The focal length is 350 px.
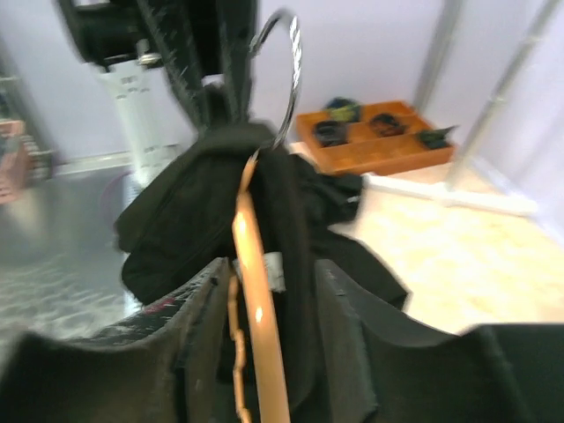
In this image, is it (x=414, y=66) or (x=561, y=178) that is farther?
(x=414, y=66)

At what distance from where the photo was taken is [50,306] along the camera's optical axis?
0.567m

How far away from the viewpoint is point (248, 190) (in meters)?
0.176

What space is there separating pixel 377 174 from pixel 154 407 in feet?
2.704

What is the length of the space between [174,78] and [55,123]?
751 mm

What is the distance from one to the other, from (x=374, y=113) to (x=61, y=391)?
41.43 inches

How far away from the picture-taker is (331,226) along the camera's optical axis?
0.722 m

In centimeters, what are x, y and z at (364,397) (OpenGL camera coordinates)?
(1.5, -3.3, -6.2)

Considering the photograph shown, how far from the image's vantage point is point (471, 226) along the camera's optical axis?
29.05 inches

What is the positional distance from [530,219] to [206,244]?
0.823 meters

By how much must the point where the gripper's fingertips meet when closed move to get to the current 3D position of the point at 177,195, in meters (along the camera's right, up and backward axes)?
(-0.051, 0.030, -0.033)

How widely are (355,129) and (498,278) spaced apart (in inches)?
19.39

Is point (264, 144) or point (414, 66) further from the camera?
point (414, 66)

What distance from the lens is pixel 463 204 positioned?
775 mm

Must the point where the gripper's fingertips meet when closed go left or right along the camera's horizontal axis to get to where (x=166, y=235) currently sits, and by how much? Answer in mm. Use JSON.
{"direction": "left", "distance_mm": 61}

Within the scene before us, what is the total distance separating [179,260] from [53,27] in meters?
0.708

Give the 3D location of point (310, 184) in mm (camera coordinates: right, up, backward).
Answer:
(55, 57, -666)

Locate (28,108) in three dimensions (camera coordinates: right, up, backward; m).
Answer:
(-0.545, 0.227, -0.734)

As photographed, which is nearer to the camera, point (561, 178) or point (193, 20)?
point (193, 20)

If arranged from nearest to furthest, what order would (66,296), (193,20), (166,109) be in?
(193,20) < (66,296) < (166,109)

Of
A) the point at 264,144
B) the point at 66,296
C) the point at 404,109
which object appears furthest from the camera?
the point at 404,109

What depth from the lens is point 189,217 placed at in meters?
0.183

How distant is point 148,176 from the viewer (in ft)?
1.851

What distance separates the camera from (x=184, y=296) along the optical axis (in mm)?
98

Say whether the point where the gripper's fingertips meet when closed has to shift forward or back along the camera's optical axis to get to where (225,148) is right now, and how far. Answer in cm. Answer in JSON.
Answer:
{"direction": "forward", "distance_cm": 2.4}

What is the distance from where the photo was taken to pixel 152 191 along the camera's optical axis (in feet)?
0.648

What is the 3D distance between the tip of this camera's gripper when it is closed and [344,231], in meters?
0.582
